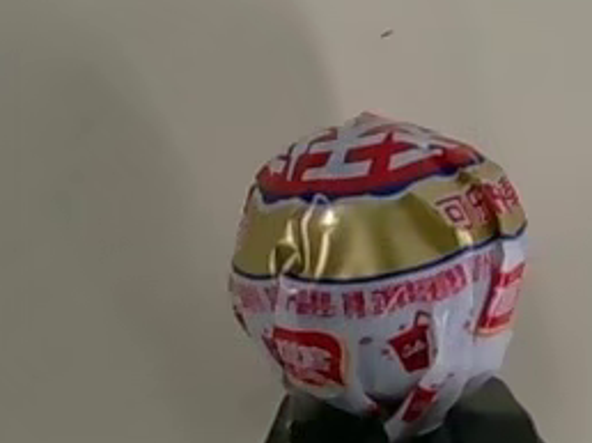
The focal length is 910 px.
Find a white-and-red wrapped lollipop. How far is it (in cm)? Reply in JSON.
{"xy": [377, 304], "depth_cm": 7.3}
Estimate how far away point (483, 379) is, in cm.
8.0
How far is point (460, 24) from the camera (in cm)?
10.2
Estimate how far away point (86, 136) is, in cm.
9.6
